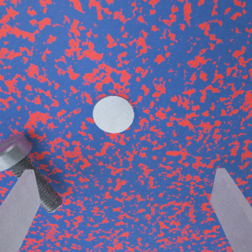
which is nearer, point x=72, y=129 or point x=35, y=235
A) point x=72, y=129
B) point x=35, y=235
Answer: A) point x=72, y=129
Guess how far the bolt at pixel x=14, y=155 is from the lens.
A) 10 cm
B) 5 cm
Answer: A) 10 cm
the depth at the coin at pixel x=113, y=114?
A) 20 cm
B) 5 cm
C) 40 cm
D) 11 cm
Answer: D) 11 cm
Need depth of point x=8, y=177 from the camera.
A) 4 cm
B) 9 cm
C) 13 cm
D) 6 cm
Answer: C) 13 cm
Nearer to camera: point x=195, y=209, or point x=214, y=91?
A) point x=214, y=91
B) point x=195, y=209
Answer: A) point x=214, y=91
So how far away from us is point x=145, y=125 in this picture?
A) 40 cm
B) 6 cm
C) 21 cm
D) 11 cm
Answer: D) 11 cm
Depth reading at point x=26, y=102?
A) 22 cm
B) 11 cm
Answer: B) 11 cm
